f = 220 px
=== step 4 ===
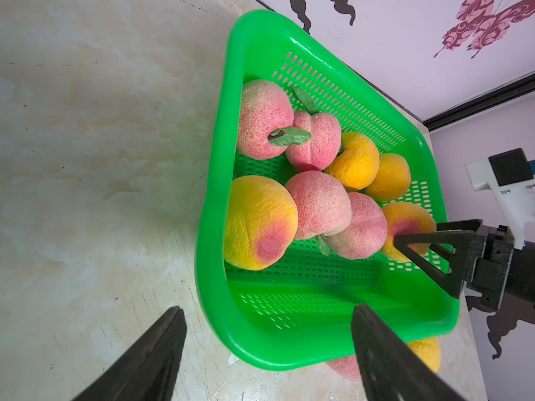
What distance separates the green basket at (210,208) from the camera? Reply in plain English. Close to 12.8 centimetres.
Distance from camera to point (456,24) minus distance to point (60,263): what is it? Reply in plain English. Estimated 28.7 centimetres.
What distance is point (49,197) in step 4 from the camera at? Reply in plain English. 15.7 centimetres or so.
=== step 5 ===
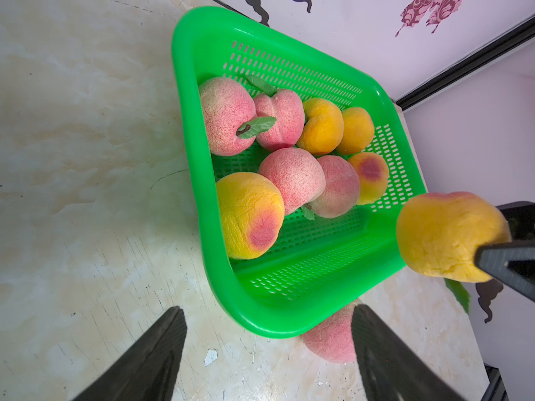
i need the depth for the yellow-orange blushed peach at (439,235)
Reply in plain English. It's roughly 17.5 centimetres from the lens.
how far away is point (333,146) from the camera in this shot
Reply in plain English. Looks like 31.5 centimetres.
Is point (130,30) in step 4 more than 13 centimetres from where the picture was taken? Yes
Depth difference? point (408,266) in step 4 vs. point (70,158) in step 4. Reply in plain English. Approximately 18.7 centimetres.
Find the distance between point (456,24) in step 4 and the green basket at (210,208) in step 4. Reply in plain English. It comes to 61.7 centimetres.
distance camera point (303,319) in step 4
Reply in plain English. Around 17.9 centimetres.
